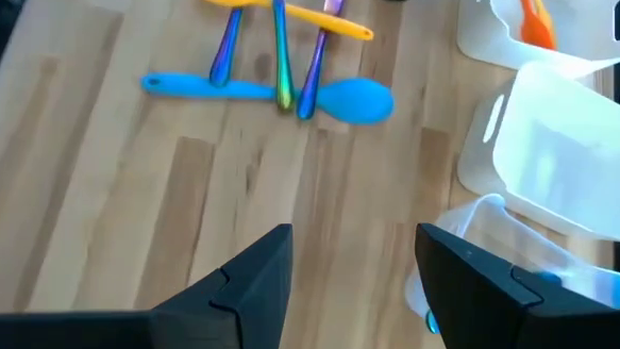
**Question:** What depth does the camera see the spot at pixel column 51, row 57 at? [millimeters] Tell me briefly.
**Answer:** The camera is separated from the spot at pixel column 51, row 57 by 364 millimeters.

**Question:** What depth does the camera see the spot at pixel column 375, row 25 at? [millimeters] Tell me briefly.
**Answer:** The camera is separated from the spot at pixel column 375, row 25 by 423 millimeters.

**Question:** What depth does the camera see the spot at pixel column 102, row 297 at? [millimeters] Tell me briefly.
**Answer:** The camera is separated from the spot at pixel column 102, row 297 by 331 millimeters.

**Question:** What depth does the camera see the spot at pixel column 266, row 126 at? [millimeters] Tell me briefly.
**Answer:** The camera is separated from the spot at pixel column 266, row 126 by 382 millimeters.

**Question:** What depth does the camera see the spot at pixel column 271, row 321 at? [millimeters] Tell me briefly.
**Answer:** The camera is separated from the spot at pixel column 271, row 321 by 79 millimeters.

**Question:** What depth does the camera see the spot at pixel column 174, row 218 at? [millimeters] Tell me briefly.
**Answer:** The camera is separated from the spot at pixel column 174, row 218 by 352 millimeters.

